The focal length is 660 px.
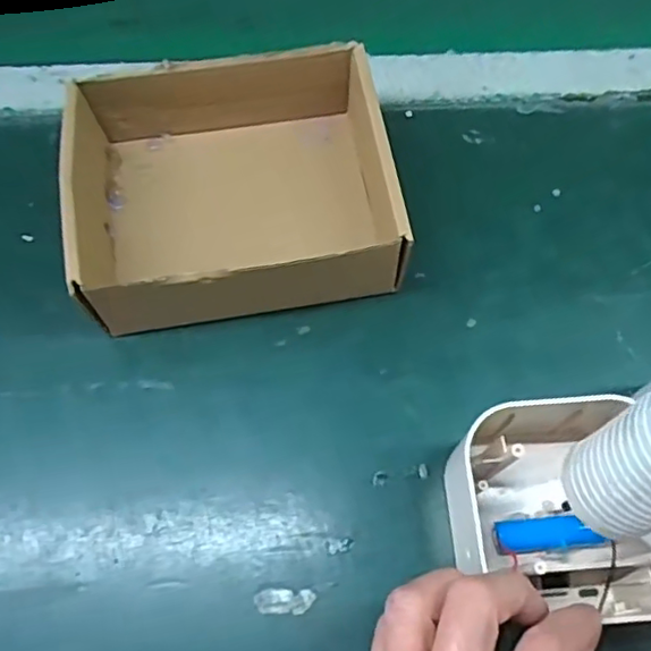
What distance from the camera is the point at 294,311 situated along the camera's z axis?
0.364m

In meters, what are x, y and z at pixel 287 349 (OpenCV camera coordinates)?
(-0.021, 0.013, 0.356)

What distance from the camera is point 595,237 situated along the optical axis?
38.5 centimetres

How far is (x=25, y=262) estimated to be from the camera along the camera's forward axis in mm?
374

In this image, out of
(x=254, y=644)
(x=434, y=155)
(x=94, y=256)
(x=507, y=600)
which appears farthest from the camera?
(x=434, y=155)

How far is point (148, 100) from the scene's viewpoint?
0.377 meters

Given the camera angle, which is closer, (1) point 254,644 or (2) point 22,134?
(1) point 254,644

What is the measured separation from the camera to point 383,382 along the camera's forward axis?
0.353 m

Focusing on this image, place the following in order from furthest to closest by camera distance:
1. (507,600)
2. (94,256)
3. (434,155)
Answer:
(434,155), (94,256), (507,600)

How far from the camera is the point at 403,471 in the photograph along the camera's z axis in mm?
332

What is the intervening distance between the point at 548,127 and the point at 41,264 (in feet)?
1.048

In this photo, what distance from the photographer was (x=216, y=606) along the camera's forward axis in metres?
0.306

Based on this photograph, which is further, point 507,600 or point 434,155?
point 434,155

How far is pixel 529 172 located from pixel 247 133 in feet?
0.577

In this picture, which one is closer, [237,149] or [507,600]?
[507,600]

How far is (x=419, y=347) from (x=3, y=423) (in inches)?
8.70

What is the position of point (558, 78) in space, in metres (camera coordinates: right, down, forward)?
(0.149, -0.158, 0.422)

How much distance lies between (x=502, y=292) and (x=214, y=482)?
18.7 centimetres

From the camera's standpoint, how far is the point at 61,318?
365mm

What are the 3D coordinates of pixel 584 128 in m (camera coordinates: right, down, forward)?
(0.164, -0.125, 0.417)

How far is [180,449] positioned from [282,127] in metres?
0.211

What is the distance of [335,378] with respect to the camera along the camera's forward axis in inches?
13.92

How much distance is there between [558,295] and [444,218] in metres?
0.079
